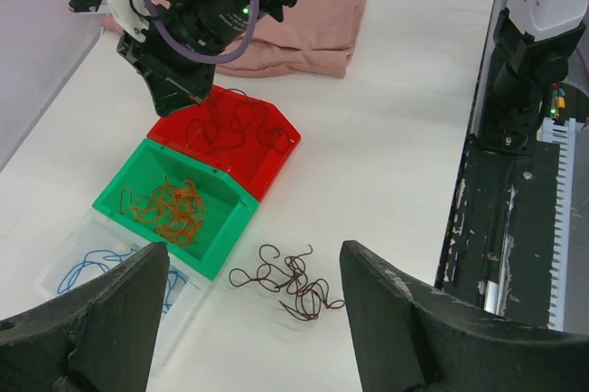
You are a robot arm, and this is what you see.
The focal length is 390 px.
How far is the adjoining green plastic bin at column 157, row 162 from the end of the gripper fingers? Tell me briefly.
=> Estimated at 17.7 inches.
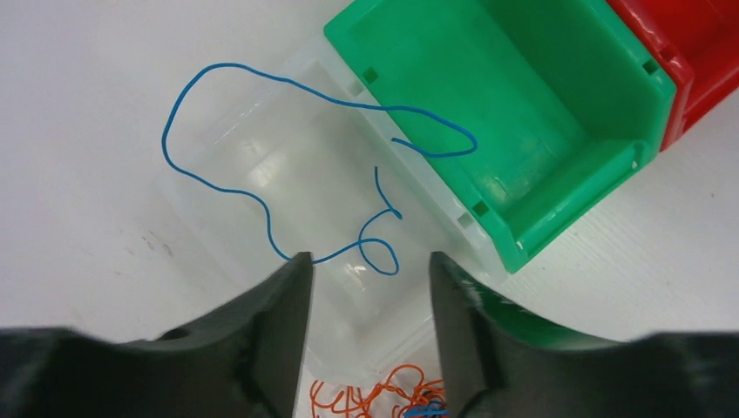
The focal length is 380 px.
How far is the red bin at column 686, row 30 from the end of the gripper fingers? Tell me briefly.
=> Estimated at 11.2 inches.
